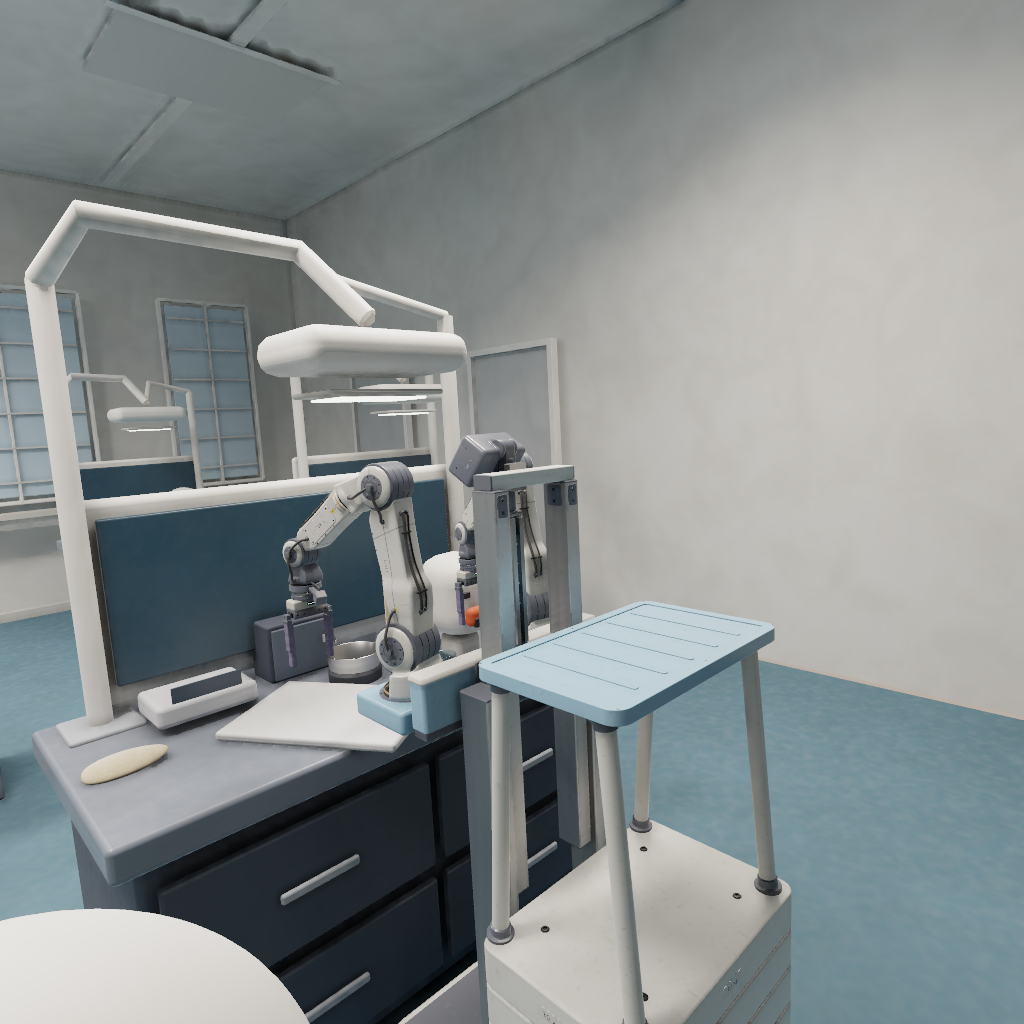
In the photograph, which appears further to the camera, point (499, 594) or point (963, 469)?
point (963, 469)

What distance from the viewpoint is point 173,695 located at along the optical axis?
5.608 ft

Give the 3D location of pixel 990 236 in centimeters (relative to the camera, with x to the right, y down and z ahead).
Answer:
(222.6, -128.2, 311.9)

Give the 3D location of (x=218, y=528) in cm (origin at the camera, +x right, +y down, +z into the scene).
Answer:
(-86.2, 4.8, 196.9)

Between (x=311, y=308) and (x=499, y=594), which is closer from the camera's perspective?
(x=499, y=594)

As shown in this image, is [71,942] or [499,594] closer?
[71,942]

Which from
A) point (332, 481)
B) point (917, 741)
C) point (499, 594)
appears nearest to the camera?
point (499, 594)

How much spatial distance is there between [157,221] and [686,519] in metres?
3.599

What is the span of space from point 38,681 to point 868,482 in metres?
5.305

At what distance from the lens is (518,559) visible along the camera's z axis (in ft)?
4.579

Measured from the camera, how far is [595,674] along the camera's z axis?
1.064 metres

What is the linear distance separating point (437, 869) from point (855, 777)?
6.238 feet

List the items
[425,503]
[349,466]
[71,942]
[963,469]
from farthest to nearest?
[349,466]
[963,469]
[425,503]
[71,942]

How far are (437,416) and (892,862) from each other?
4.897 metres

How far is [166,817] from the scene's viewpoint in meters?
1.341

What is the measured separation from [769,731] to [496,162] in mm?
4546

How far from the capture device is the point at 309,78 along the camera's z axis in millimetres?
4571

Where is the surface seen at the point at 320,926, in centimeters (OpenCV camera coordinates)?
(-44.7, 96.6, 156.3)

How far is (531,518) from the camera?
5.309 feet

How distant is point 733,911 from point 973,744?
2450mm

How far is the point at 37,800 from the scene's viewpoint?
2.960 m

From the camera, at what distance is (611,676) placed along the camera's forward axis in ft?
3.477

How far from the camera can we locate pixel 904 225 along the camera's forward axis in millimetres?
3360
